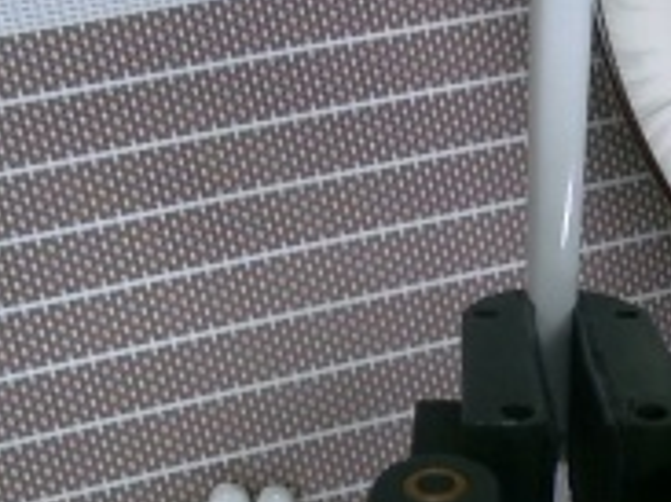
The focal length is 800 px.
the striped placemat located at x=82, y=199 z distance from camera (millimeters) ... 165
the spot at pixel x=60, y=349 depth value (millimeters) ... 166
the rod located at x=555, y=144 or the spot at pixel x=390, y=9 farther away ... spot at pixel x=390, y=9
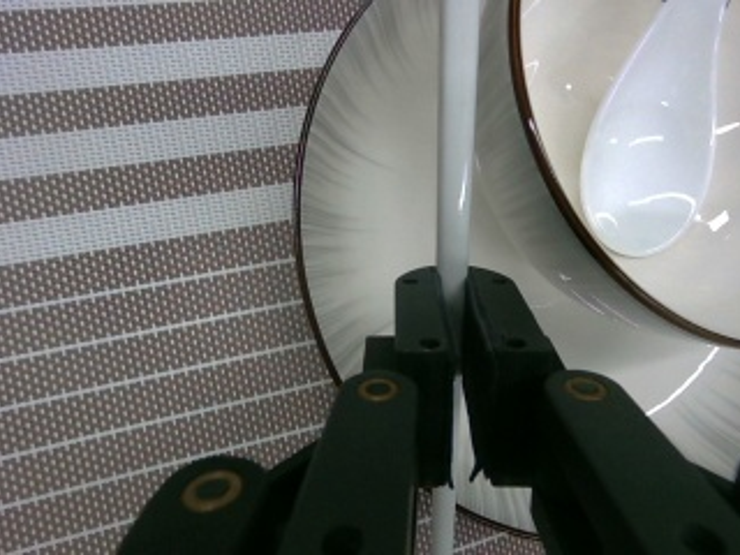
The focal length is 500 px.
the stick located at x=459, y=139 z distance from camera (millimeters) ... 85
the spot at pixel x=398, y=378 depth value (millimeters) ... 73
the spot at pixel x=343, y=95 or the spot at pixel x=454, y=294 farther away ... spot at pixel x=343, y=95
